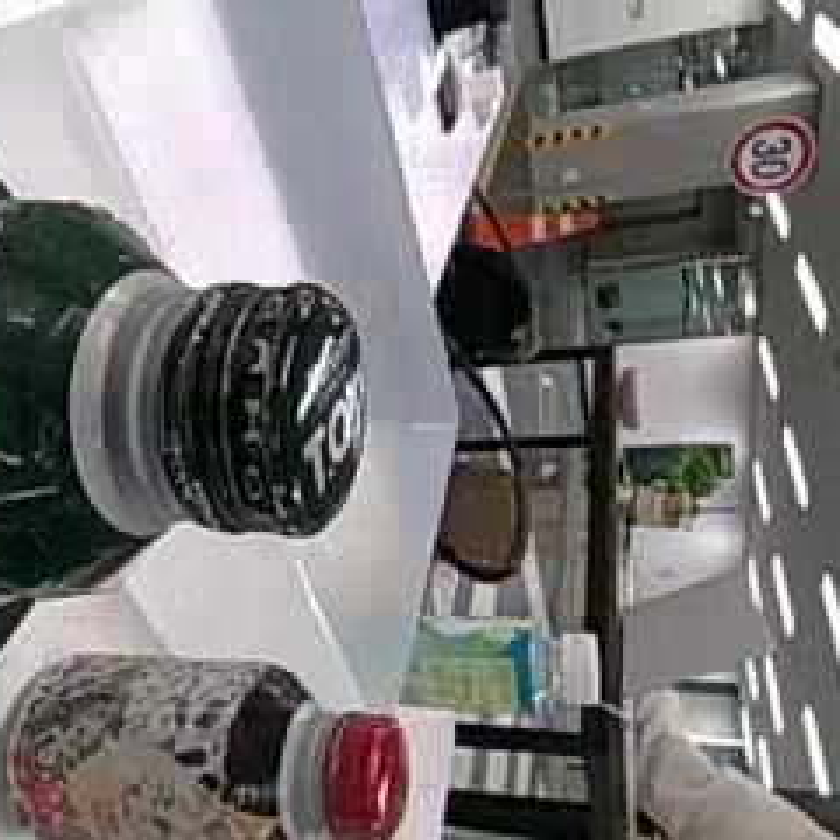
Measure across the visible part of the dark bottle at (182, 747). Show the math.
Physical size: about 13.6 cm
Opposite edges: (5, 747), (407, 747)
Apparent size = 407 - 5 = 402 px
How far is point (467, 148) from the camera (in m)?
1.585
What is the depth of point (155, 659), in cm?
27.1
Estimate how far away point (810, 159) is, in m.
4.322
